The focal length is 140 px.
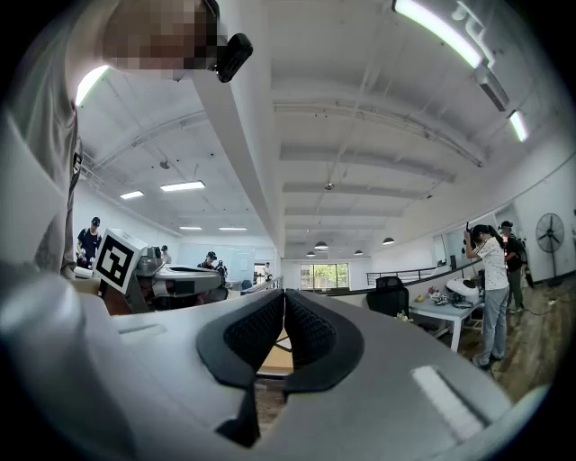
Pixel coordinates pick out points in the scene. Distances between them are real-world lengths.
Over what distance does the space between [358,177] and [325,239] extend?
3.986m

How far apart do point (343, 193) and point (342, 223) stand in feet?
8.589

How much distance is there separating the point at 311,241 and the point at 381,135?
562.7 centimetres

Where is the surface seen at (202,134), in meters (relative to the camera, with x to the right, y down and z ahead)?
(-1.731, -1.874, 2.210)

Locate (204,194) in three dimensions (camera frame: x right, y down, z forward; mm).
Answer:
(-2942, -1117, 4402)

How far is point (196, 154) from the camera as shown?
2687 mm

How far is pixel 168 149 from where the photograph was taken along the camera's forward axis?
2380mm

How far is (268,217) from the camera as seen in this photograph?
2421 millimetres

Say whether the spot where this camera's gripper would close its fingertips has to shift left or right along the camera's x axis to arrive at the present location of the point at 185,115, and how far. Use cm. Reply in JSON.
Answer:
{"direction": "left", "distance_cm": 169.8}

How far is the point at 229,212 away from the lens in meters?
5.834

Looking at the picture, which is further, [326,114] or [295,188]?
[295,188]

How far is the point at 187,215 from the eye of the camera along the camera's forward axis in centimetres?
564.5

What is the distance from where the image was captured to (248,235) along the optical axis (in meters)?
6.276

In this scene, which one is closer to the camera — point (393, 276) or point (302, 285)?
point (393, 276)

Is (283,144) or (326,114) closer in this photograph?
(326,114)

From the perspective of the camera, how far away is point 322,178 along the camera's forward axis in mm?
3832

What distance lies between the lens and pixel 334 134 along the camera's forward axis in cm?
233.2

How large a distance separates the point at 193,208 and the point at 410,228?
9.670m

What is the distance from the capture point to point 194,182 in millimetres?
2414

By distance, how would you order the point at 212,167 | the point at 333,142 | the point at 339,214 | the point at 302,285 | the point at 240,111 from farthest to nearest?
the point at 302,285 > the point at 339,214 > the point at 212,167 > the point at 333,142 > the point at 240,111

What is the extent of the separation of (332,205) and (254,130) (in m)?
4.735

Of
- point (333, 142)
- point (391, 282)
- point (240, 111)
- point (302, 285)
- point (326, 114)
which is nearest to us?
point (240, 111)

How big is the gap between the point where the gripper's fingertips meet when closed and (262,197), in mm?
1730

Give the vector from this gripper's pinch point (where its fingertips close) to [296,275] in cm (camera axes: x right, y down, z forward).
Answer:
(50.3, 238.7, 639.7)

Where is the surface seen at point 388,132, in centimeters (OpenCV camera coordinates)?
(205.1, -187.8, 203.4)

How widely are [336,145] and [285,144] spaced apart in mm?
1093

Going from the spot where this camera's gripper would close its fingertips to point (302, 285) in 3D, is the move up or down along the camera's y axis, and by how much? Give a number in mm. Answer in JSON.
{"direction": "down", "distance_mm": 2885}
